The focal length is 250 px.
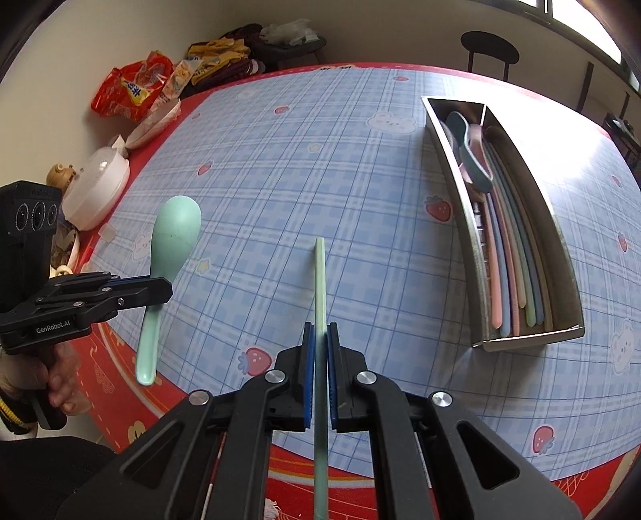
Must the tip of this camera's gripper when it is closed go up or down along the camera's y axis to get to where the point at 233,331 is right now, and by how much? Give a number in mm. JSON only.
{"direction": "down", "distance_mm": 21}

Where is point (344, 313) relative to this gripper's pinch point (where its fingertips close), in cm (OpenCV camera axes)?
(1.9, 0.0, 5.9)

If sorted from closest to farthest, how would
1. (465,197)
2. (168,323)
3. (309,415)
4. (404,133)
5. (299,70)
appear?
(309,415)
(465,197)
(168,323)
(404,133)
(299,70)

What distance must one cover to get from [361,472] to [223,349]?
15.4 centimetres

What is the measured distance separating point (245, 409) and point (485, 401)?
0.170 meters

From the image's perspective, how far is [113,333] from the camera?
0.785ft

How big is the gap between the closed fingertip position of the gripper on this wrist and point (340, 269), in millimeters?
84

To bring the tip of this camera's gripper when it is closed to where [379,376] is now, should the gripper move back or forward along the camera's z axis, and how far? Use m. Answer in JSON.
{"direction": "back", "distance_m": 0.049}

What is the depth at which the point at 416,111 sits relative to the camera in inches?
11.03

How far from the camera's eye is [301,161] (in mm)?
276

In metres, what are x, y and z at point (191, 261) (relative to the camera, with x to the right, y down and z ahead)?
(-0.143, -0.006, 0.251)

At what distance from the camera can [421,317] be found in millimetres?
172

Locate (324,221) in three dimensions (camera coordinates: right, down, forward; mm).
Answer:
(5, -42, 230)

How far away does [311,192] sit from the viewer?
25.0 centimetres

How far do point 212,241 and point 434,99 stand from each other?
0.315m

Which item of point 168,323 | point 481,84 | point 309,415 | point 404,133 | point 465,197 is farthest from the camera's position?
point 481,84

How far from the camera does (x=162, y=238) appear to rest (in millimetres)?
148

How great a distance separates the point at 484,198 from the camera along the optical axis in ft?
0.636

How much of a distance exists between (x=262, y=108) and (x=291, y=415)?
0.465 m

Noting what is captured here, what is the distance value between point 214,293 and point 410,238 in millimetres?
189

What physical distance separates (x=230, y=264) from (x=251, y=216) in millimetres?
58

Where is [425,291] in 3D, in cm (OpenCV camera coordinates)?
(8.3, 2.0, 18.0)

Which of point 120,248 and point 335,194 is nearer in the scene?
point 335,194

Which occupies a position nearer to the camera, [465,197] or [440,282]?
[465,197]

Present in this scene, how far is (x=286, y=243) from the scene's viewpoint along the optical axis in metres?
0.229

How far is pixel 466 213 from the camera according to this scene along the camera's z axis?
15.4 cm

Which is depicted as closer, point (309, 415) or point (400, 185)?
point (309, 415)
